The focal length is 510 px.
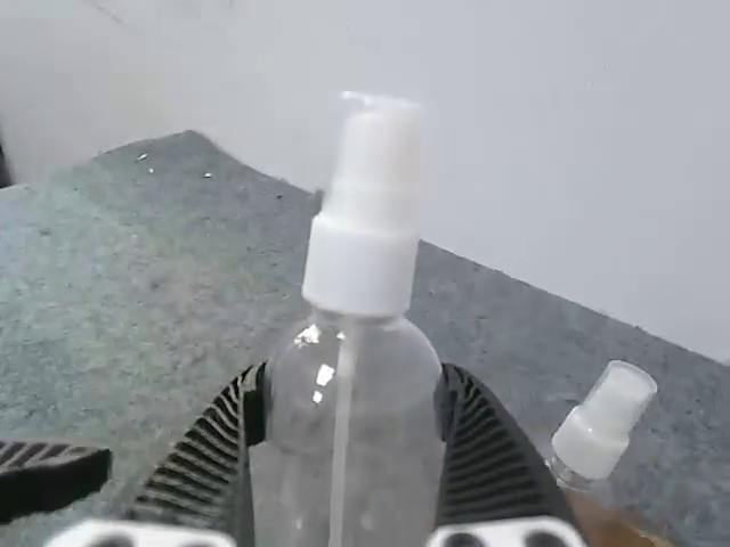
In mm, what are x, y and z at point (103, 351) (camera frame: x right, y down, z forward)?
(-201, 57, 383)

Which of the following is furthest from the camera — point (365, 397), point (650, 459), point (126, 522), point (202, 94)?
point (202, 94)

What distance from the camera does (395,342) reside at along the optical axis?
113 mm

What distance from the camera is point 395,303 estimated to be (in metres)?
0.108

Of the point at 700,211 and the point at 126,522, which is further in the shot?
the point at 700,211

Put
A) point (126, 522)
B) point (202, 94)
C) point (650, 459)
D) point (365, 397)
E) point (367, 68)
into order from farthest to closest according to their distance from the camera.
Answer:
point (202, 94), point (367, 68), point (650, 459), point (365, 397), point (126, 522)

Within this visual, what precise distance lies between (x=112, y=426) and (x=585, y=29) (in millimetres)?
473

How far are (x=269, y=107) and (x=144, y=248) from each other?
0.278 meters

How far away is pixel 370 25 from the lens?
1.772 ft

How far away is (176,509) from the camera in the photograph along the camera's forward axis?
7.9 cm

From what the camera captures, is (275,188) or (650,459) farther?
(275,188)

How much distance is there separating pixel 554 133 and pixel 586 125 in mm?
29

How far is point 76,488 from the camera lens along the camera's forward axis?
14.3cm

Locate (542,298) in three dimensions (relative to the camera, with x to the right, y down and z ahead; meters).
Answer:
(0.178, 0.025, 0.549)

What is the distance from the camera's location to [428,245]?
61.8 centimetres

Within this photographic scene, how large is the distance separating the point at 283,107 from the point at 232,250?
0.846ft

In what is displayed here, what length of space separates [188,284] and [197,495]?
39.2 cm

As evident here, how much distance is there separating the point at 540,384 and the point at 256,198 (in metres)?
0.350

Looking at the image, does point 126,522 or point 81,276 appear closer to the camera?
point 126,522

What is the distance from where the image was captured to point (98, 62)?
0.833 metres

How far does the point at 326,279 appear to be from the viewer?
0.105 meters

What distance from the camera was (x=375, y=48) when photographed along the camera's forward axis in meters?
0.550

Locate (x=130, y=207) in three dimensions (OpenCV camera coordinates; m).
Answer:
(-0.261, -0.071, 0.551)
